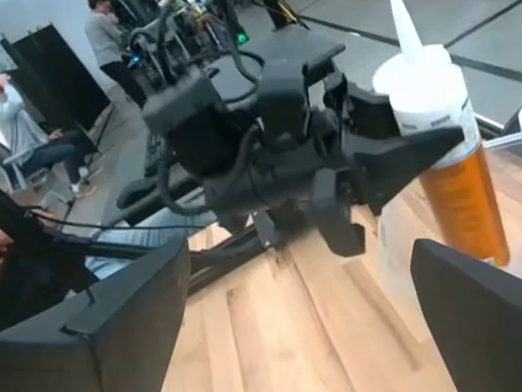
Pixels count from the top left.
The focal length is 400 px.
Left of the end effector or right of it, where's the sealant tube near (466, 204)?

right

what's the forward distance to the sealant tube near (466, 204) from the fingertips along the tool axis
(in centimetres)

20.2

